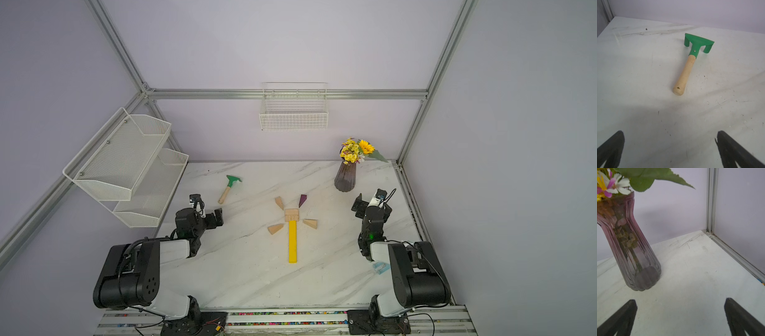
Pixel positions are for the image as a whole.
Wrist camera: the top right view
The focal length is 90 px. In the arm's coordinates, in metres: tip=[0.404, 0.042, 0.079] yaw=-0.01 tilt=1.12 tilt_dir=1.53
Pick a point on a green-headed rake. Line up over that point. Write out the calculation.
Green-headed rake: at (686, 69)
Going straight down, the gripper lands at: (669, 144)
Gap right in the picture ≈ 0.031 m
Gap up in the picture ≈ 0.119 m
Picture right, in the arm's axes = (cos(yaw), sin(yaw)) = (cos(-0.01), sin(-0.01)) = (1.000, -0.010)
Picture up, in the arm's axes = (-sin(yaw), cos(yaw)) = (0.010, 1.000)
Move = gap right × picture right + gap up × picture up = 0.031 × (1.000, -0.010) + 0.119 × (0.010, 1.000) = (0.032, 0.119) m
New position = tip + move = (0.404, 0.042) + (0.032, 0.119) = (0.436, 0.161) m
Length of the move = √(0.032² + 0.119²) = 0.123 m
Lined up before the move (within 0.02 m)? 0.123 ≥ 0.02, so no
